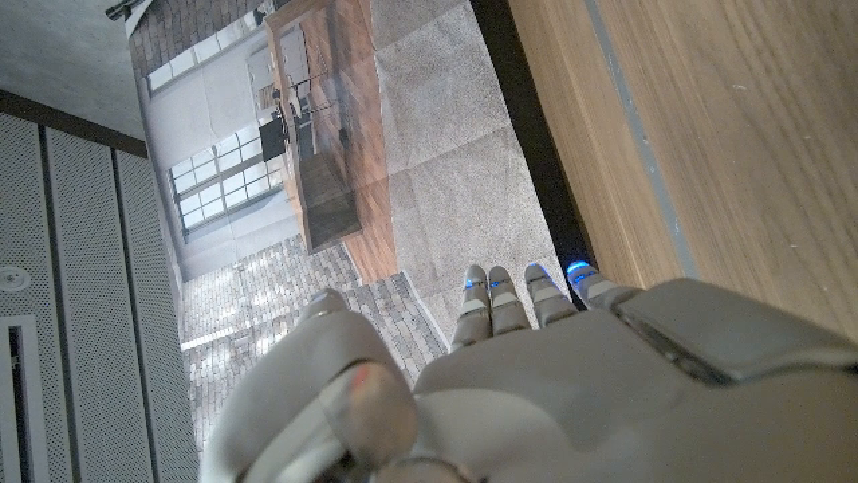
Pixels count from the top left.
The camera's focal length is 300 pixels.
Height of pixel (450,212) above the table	19.9 centimeters
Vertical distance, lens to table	14.5 centimeters
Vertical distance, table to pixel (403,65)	21.3 centimeters
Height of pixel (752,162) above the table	0.0 centimeters
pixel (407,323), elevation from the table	32.3 centimeters
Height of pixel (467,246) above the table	18.6 centimeters
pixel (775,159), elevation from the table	0.0 centimeters
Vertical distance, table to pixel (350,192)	37.4 centimeters
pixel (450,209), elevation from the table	19.8 centimeters
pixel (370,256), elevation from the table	36.3 centimeters
